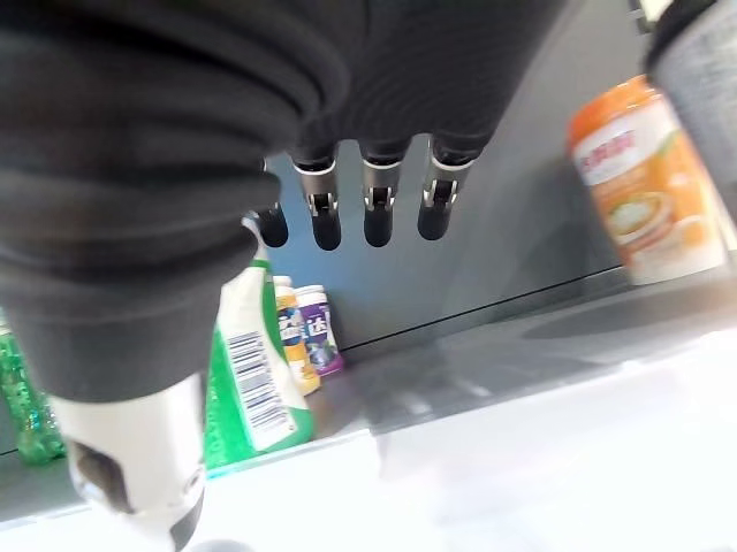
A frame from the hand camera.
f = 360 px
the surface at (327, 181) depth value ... 5.3 in
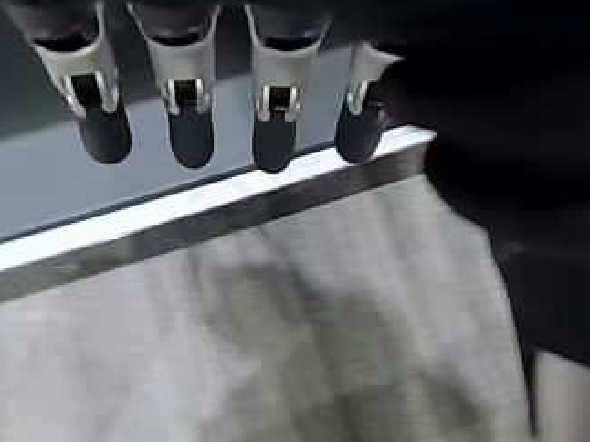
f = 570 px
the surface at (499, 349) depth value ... 24.2 in
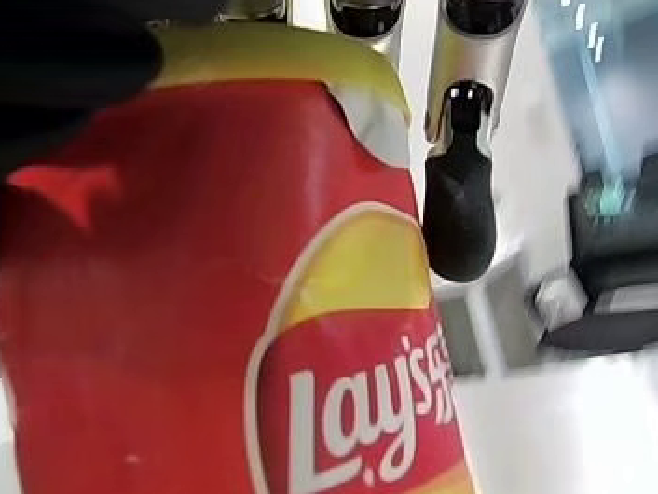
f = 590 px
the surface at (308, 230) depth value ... 3.0 in
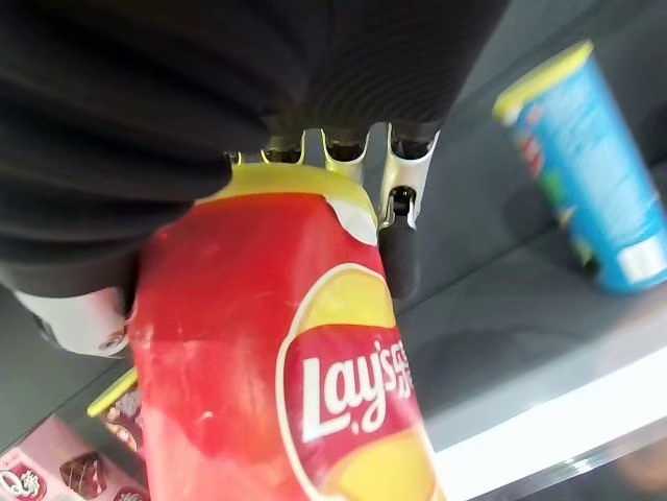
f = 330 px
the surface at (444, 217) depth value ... 18.1 in
